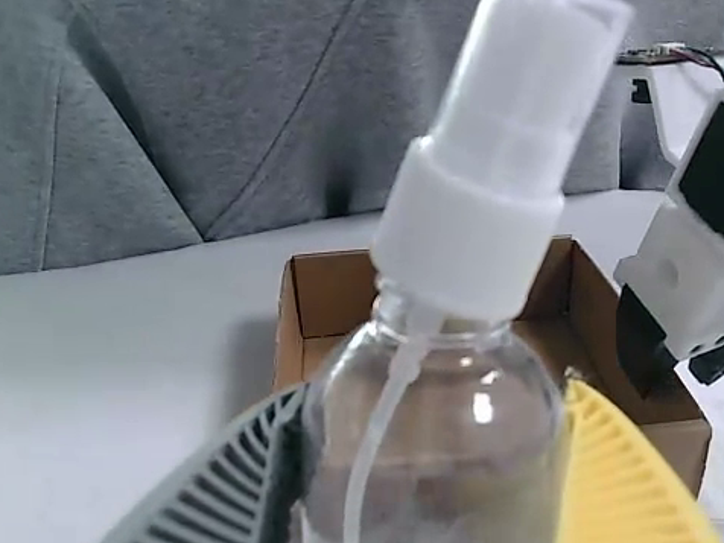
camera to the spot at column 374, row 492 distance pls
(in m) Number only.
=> 0.090
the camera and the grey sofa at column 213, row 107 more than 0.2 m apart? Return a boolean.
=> true
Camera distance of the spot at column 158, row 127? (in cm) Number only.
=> 44.8
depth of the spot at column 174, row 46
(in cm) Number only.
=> 41.8
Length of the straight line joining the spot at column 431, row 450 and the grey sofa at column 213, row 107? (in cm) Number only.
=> 39.5
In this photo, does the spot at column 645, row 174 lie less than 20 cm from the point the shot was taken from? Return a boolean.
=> false
